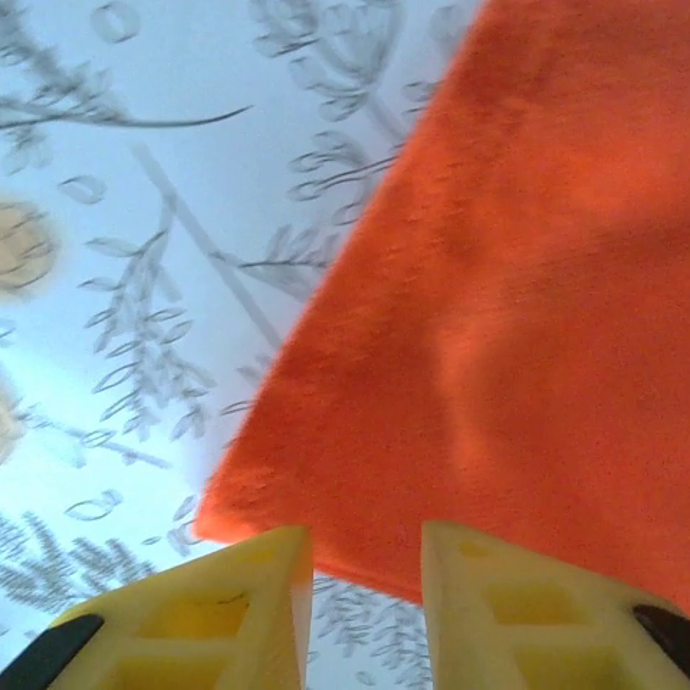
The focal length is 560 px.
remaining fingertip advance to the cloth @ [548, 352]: 1.7 in
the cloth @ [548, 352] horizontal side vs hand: right
